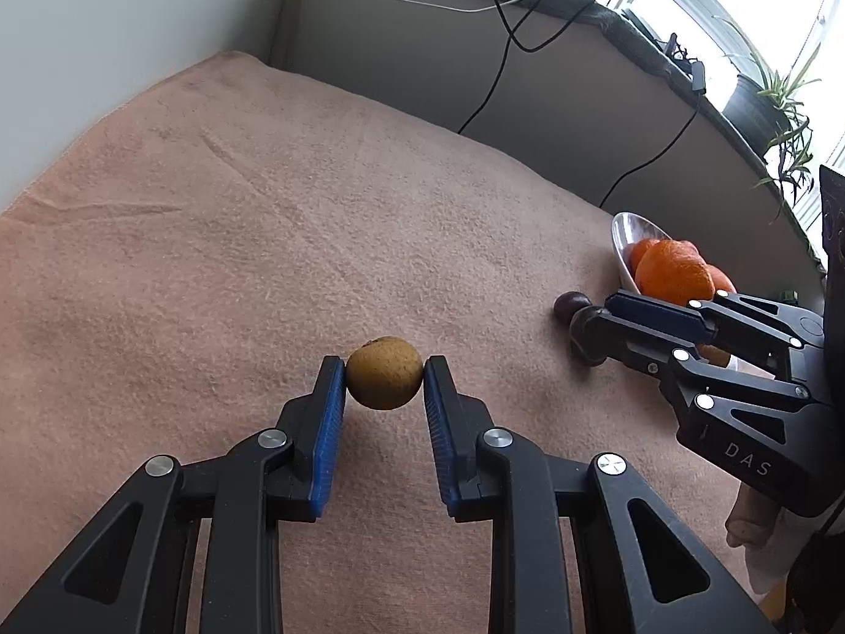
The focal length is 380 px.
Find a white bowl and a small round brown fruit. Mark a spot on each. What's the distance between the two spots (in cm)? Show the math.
White bowl: pixel (631, 229), depth ≈ 28.6 cm
Small round brown fruit: pixel (383, 372), depth ≈ 11.1 cm
Offset across the image ≈ 23.1 cm
Depth offset = 28.6 - 11.1 = 17.5 cm
Distance = √(offset across the image² + depth offset²) = √(23.1² + 17.5²) = 29.0 cm
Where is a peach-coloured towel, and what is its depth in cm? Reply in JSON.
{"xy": [207, 229], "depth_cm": 16.3}
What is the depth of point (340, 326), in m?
0.156
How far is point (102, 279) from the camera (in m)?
0.126
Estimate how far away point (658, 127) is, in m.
0.394
